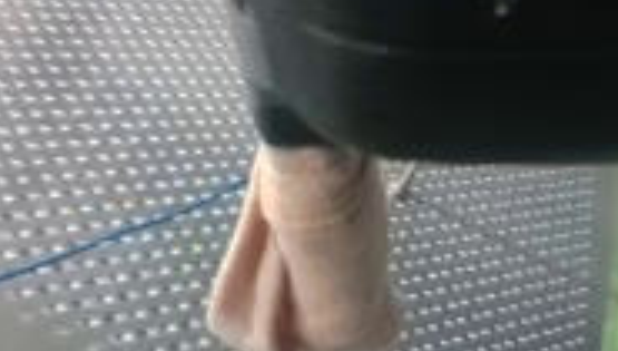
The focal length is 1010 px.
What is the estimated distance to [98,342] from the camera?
600mm

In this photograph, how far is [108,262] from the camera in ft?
2.118

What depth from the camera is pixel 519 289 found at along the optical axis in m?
0.774

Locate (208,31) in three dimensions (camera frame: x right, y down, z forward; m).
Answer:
(-0.079, -0.116, 0.861)

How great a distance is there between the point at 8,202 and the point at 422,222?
0.991ft

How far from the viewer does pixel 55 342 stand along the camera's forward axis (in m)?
0.590

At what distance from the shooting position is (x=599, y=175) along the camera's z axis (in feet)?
3.101

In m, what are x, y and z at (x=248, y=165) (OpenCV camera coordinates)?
(-0.043, -0.007, 0.762)

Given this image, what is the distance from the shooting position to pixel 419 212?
796mm

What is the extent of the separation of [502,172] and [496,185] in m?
0.024

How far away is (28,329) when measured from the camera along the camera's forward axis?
59.0cm

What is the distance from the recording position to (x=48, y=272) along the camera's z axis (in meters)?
0.624

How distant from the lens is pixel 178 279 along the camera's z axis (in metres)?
0.655

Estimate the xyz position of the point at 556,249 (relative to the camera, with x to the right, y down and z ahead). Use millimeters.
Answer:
(206, 61, 833)

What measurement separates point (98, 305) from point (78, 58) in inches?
8.91

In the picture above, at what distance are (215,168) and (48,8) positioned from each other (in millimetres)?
180
